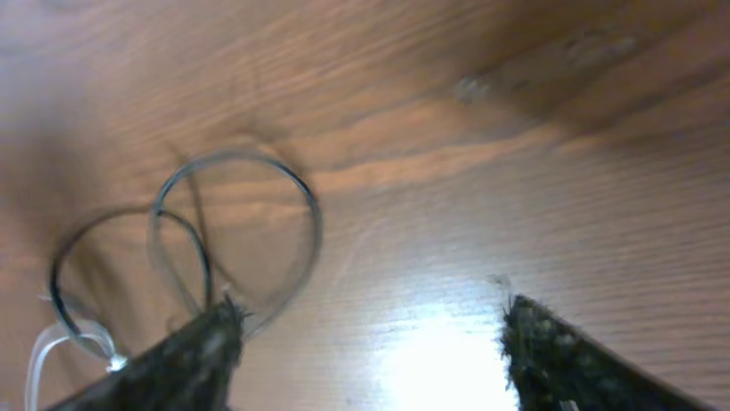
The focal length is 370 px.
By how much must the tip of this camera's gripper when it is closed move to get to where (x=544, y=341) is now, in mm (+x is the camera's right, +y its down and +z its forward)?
(38, -7, -20)

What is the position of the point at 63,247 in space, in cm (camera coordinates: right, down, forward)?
(-29.2, 4.3, 35.9)

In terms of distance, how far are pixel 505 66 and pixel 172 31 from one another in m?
0.247

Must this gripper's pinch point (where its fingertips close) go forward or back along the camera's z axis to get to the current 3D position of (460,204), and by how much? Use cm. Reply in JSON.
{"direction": "forward", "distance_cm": 11.1}

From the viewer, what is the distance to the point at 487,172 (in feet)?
0.653

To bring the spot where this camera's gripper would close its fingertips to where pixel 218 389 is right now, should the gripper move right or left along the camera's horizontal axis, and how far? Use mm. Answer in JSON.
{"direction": "left", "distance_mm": 36}

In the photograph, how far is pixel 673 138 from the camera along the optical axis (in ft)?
0.546

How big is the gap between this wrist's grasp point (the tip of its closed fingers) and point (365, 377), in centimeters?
16.0

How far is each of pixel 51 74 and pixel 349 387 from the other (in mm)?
391

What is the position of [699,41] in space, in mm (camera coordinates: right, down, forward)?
(148, -71, 161)

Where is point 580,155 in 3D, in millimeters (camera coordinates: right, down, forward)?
(108, -24, 181)

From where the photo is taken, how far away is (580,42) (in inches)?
7.02

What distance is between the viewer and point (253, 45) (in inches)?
10.02

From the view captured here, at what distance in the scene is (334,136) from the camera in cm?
23.4

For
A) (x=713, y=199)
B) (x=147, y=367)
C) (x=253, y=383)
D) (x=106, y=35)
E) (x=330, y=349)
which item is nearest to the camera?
(x=147, y=367)

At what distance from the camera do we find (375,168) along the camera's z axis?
22.4cm

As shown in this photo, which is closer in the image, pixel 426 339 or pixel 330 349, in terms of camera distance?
pixel 426 339

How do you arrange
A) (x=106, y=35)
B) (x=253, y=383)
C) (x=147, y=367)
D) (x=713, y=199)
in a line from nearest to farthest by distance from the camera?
1. (x=147, y=367)
2. (x=713, y=199)
3. (x=253, y=383)
4. (x=106, y=35)

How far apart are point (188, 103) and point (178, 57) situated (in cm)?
3.7

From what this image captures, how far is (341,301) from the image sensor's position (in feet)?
0.786

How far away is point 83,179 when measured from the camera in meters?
0.339

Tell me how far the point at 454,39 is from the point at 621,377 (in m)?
0.185

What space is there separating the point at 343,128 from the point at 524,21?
11.4 centimetres

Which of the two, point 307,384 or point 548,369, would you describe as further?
point 307,384

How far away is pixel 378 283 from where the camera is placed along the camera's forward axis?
0.750 feet

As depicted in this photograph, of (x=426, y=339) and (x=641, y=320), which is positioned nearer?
(x=641, y=320)

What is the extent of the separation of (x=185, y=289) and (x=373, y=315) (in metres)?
0.162
